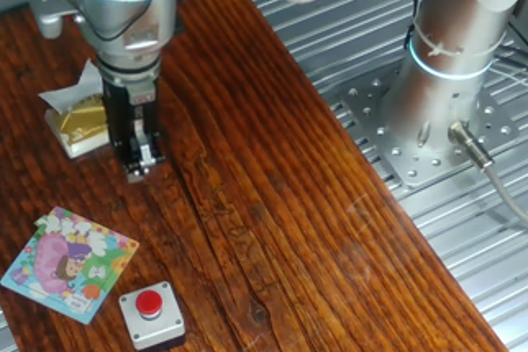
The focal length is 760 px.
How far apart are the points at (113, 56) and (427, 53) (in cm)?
50.7
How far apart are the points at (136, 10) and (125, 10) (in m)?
0.011
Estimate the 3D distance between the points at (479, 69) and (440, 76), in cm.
5.6
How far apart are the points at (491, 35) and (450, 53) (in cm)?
5.8
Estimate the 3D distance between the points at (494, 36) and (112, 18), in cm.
56.2
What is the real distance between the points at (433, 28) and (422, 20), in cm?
2.7
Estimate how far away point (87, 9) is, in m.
0.712
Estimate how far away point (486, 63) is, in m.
1.076
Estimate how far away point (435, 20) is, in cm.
102.0
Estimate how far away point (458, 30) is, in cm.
100.7
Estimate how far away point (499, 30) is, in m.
1.022
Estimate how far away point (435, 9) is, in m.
1.011
